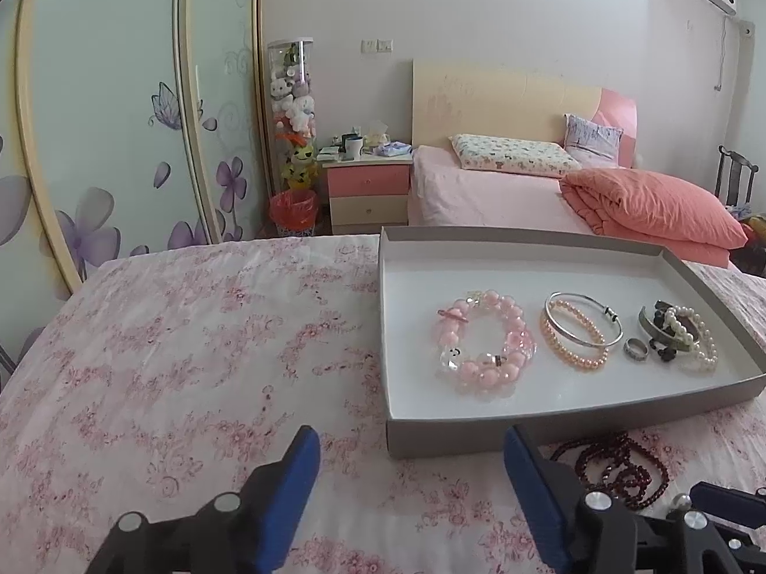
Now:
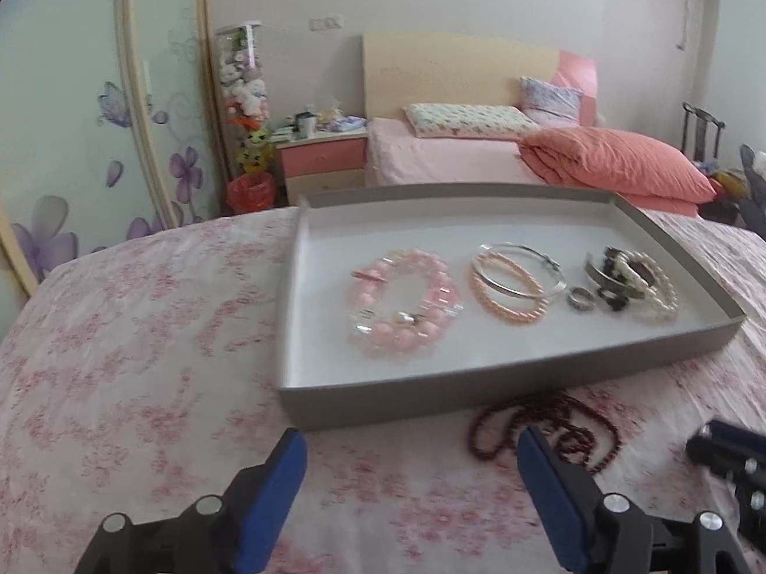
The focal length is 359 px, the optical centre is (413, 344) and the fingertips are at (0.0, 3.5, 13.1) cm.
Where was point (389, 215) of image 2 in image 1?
[462, 255]
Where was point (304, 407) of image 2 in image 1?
[404, 438]
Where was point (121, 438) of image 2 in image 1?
[195, 450]
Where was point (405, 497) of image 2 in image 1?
[492, 521]
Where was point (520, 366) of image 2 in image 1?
[588, 410]
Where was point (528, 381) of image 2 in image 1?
[595, 423]
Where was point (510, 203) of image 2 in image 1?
[572, 252]
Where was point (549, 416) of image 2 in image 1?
[613, 455]
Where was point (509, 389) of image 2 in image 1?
[579, 429]
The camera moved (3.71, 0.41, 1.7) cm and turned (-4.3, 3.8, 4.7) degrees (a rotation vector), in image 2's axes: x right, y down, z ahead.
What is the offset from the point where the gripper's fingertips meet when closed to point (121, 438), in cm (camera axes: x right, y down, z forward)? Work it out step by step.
Same point in image 1: (195, 450)
Lens distortion: too large to triangulate
Estimated depth ~ 15.1 cm
Right of the camera ~ -16.9 cm
Down from the camera ~ 5.5 cm
Offset = (right, down, depth) - fingertips = (-16.9, 5.5, 15.1) - (0.0, 3.5, 13.1) = (-16.9, 2.0, 2.0) cm
If I closed now, would that point be between the fingertips? no
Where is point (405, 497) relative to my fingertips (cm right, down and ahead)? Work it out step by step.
Same point in image 1: (492, 521)
Lens distortion: too large to triangulate
Estimated depth ~ 14.5 cm
Right of the camera ~ -0.3 cm
Down from the camera ~ 6.6 cm
Offset = (right, down, depth) - fingertips = (-0.3, 6.6, 14.5) - (0.0, 3.5, 13.1) = (-0.3, 3.1, 1.4) cm
If I closed now, would that point be between the fingertips? no
